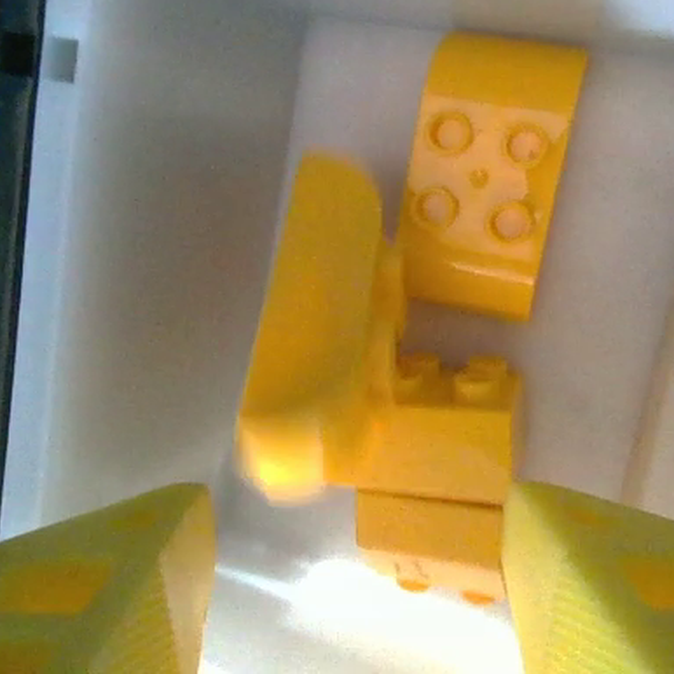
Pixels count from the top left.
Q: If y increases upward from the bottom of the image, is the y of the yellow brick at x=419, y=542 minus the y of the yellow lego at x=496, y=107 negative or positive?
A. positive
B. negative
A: B.
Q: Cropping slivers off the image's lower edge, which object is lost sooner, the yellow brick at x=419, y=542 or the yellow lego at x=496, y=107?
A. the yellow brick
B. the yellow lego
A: A.
